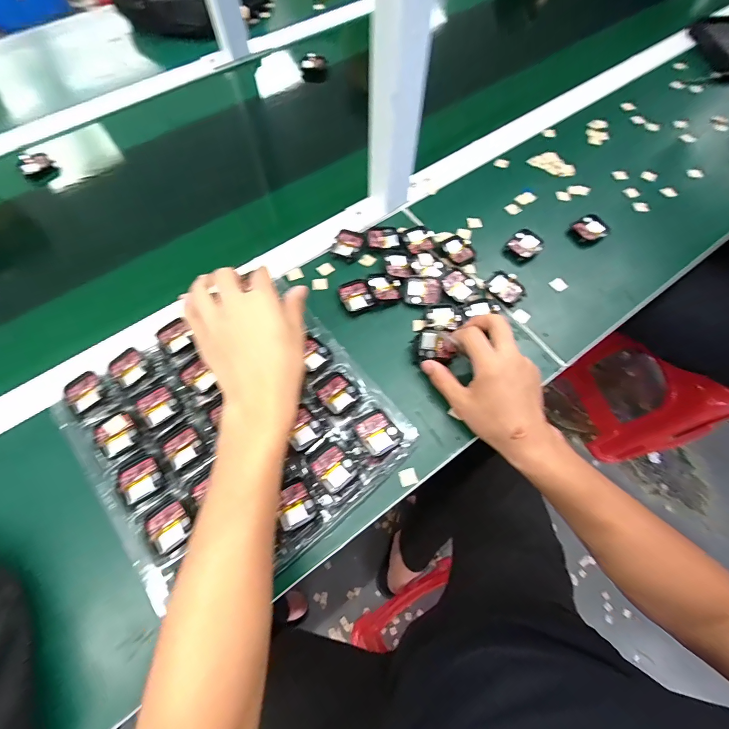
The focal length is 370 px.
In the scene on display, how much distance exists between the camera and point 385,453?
14.07 inches

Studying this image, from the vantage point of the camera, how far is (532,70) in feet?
2.848

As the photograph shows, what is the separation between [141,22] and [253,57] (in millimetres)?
259

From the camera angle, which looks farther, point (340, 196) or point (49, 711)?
point (340, 196)

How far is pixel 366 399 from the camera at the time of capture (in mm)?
382

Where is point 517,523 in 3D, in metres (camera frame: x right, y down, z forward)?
(0.238, 0.247, 0.575)

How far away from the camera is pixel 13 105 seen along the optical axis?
0.742m

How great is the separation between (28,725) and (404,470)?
0.361 m

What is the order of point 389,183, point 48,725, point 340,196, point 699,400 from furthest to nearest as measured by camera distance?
point 699,400
point 340,196
point 389,183
point 48,725

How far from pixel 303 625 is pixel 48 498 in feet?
2.511

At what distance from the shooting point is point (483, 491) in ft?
1.987

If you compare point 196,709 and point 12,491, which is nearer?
point 196,709

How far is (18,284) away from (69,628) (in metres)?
1.086

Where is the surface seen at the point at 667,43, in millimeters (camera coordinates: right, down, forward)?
(502, -531, 612)

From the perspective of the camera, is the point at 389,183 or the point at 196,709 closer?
the point at 196,709

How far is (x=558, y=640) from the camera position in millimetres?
403

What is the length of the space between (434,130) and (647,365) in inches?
42.66

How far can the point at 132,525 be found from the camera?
333 mm

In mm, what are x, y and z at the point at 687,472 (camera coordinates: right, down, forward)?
(995, 332, 1141)

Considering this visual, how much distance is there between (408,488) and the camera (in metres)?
0.373

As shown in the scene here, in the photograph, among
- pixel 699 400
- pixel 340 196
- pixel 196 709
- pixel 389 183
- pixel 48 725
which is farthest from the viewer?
pixel 699 400

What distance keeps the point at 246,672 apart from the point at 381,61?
0.512 meters

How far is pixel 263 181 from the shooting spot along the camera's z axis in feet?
2.898
